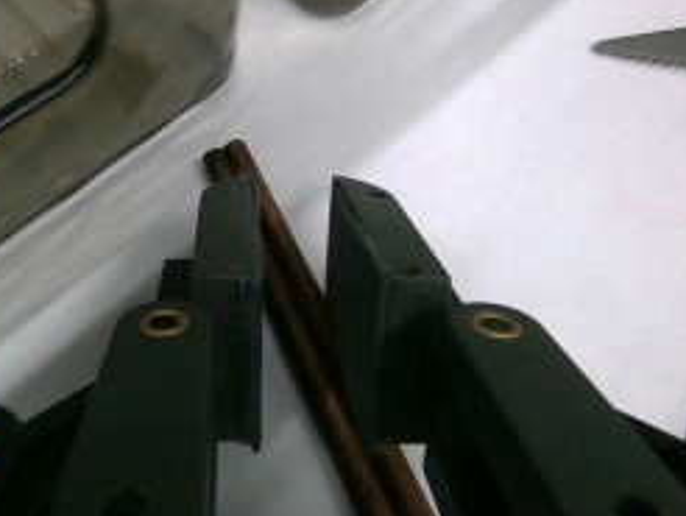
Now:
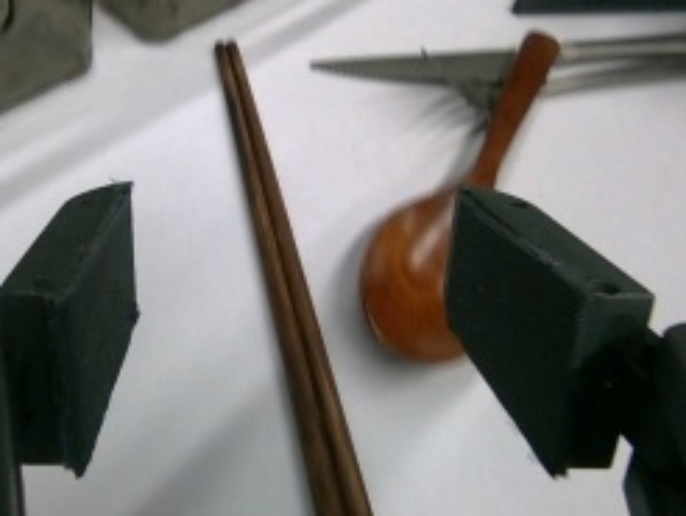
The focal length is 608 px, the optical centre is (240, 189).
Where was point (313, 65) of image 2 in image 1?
[600, 45]
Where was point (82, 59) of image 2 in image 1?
[219, 61]
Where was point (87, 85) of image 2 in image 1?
[225, 104]
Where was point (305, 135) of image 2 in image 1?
[608, 194]
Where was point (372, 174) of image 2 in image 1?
out of view
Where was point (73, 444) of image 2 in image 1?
on the gripper
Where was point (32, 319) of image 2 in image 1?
on the gripper
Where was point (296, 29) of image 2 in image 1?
out of view
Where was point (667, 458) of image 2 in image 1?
on the gripper
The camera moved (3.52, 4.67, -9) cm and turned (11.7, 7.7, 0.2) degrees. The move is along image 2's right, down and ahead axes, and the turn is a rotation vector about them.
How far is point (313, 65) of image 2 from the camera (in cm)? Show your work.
Same point in image 1: (600, 45)
Lens distortion: small
Without the rotation = (600, 45) rotated by (-11.7, -7.7, -0.2) degrees = (489, 176)
Disparity in x = 489 - 313 = 176 px
Pixels from centre = 489 - 240 = 249 px
Depth = (focal length * move right - pixels from centre * move ahead) / disparity = (608 * 3.52 - 249 * (-9)) / 176 = (2140.16 - (-2241)) / 176 = 4381.16 / 176 = 24.9 cm
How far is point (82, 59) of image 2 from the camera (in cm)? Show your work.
Same point in image 1: (219, 61)
Lens distortion: small
Without the rotation = (219, 61) rotated by (-11.7, -7.7, -0.2) degrees = (137, 187)
Disparity in y = 187 - 59 = 128 px
Pixels from centre = 187 - 189 = -2 px
Depth = (focal length * move down - pixels from centre * move ahead) / disparity = (608 * 4.67 - (-2) * (-9)) / 128 = (2839.36 - 18) / 128 = 2821.36 / 128 = 22.0 cm
